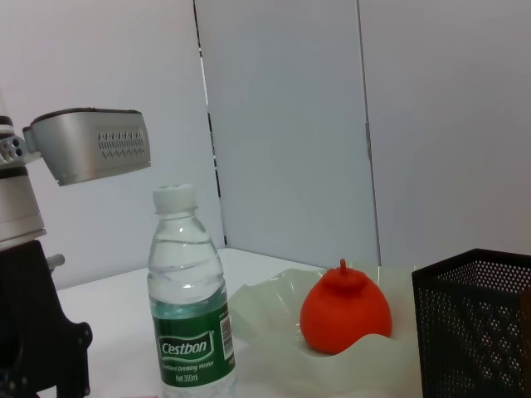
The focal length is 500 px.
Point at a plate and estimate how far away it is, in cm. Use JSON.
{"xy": [265, 311], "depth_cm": 51.0}
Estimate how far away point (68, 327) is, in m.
0.355
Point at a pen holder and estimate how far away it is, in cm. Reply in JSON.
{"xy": [477, 324], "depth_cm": 29.4}
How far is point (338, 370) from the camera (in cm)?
37.4
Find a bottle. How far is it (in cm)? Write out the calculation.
Location: (192, 318)
Edges: (149, 299), (226, 288)
Size in pixels = √((226 − 149)² + (299 − 288)²) = 78 px
True size ≈ 6.0 cm
Depth = focal length × true size ÷ size in pixels = 500 × 6.0 ÷ 78 = 38.5 cm
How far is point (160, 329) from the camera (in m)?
0.385
